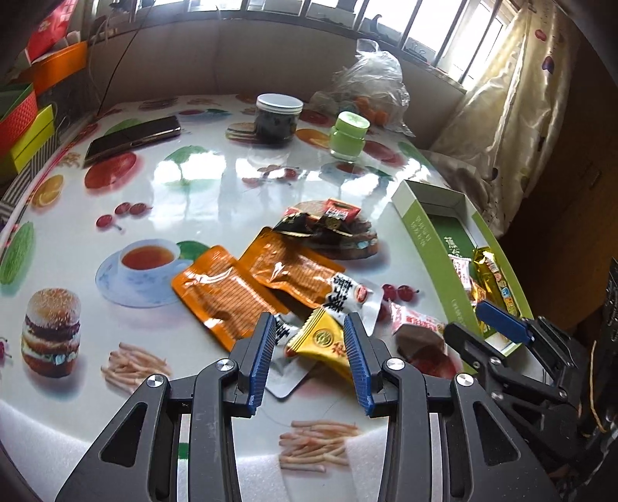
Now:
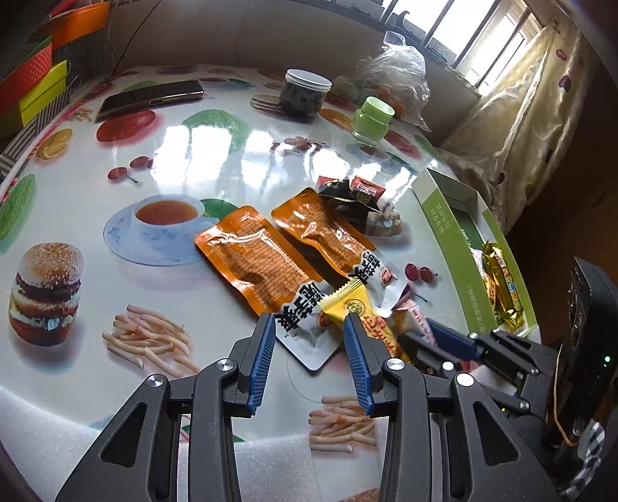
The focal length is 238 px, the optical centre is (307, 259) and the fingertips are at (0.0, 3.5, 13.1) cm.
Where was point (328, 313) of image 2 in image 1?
[294, 347]
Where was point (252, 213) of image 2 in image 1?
[222, 252]
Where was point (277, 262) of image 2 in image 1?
[244, 299]
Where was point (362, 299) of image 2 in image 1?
[330, 327]
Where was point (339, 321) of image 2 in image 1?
[305, 352]
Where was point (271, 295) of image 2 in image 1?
[239, 330]
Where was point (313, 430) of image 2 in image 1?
[283, 451]
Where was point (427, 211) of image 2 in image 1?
[408, 224]
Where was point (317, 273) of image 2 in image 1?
[284, 306]
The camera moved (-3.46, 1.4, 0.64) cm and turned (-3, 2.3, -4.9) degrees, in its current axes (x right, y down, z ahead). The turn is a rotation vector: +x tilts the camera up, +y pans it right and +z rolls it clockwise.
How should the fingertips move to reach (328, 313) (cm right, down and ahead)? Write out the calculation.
In image 1: (294, 347)
Lens distortion: small
Corrected for the turn = (294, 347) rotated by (3, -2.3, 4.9) degrees = (278, 332)
Parallax in x = 278 - 328 = -50 px
Pixels from centre = 278 - 307 = -29 px
Depth = (focal length × move right - pixels from centre × move ahead) / parallax = (238 × (-3.46) - (-29) × 0.64) / (-50) = (-823.48 - (-18.56)) / (-50) = -804.92 / (-50) = 16.1 cm
Right of the camera = (x - centre x) × depth / focal length = (328 - 307) × 16.1 / 238 = 1.4 cm
Down from the camera = (y - centre y) × depth / focal length = (313 - 259) × 16.1 / 238 = 3.7 cm
From the fingertips = (right, down, depth) - fingertips = (1.4, 3.7, 16.1) - (0.0, 3.5, 13.1) = (1.4, 0.2, 3.0) cm
Would closing now pinch that exact spot? no
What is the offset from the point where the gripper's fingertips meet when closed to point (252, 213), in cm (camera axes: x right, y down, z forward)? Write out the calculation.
In image 1: (222, 252)
Lens distortion: too large to triangulate
Estimated depth ≈ 17.6 cm
Right of the camera = (x - centre x) × depth / focal length = (252 - 307) × 17.6 / 238 = -4.1 cm
Down from the camera = (y - centre y) × depth / focal length = (213 - 259) × 17.6 / 238 = -3.4 cm
From the fingertips = (right, down, depth) - fingertips = (-4.1, -3.4, 17.6) - (0.0, 3.5, 13.1) = (-4.1, -6.9, 4.5) cm
Would closing now pinch that exact spot? no
